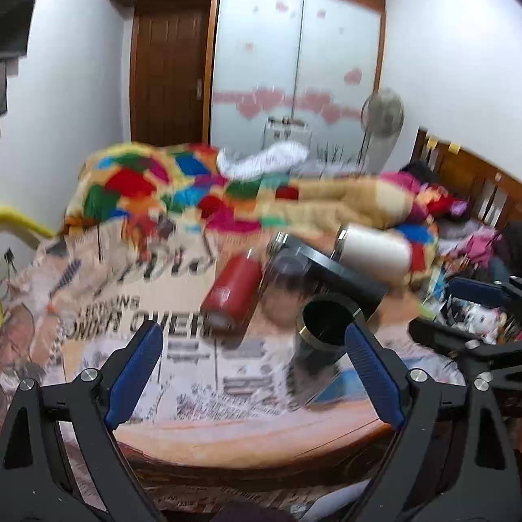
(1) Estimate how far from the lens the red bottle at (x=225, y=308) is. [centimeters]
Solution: about 29.3 centimeters
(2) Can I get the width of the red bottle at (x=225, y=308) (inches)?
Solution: about 2.4 inches
